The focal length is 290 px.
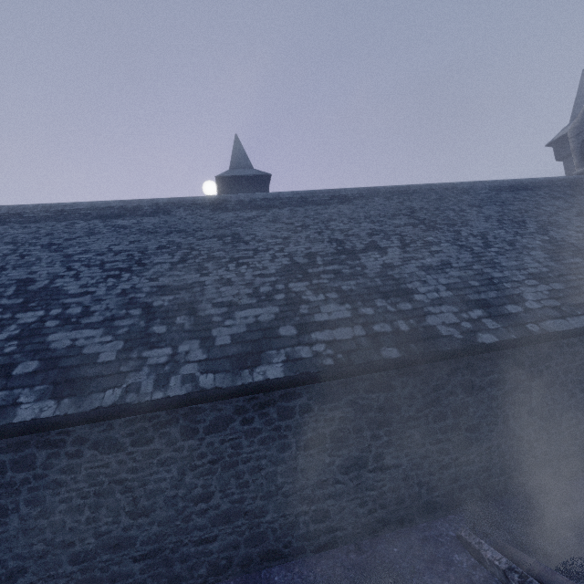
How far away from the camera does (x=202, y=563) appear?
14.7 feet

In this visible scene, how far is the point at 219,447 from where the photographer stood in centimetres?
470

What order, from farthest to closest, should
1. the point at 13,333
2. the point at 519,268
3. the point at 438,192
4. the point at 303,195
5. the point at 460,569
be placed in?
the point at 438,192 → the point at 303,195 → the point at 519,268 → the point at 13,333 → the point at 460,569

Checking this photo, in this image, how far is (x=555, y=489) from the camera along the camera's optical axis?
16.4 feet

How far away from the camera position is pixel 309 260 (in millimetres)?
7973

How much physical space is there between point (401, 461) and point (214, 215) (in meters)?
9.35

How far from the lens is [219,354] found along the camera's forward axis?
521cm

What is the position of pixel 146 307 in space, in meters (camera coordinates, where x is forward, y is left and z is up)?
(6.29, 3.13, -0.32)

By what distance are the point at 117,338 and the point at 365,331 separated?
474cm

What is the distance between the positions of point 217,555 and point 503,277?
27.4 ft

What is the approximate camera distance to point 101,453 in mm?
4410

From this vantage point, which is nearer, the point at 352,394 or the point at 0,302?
the point at 352,394

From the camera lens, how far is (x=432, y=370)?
5.48m

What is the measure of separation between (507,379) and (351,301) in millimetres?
3363

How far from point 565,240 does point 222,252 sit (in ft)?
34.6

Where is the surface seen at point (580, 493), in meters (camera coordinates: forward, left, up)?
(5.36, -5.30, -3.70)

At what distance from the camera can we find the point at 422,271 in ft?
24.6

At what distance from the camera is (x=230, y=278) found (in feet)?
23.7

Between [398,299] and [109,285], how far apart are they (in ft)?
22.1

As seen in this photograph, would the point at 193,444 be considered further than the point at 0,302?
No

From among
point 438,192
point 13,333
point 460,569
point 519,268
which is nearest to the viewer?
point 460,569

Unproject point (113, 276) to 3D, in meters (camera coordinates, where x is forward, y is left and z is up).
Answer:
(7.25, 4.43, 0.40)

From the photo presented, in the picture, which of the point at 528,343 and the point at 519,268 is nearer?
the point at 528,343
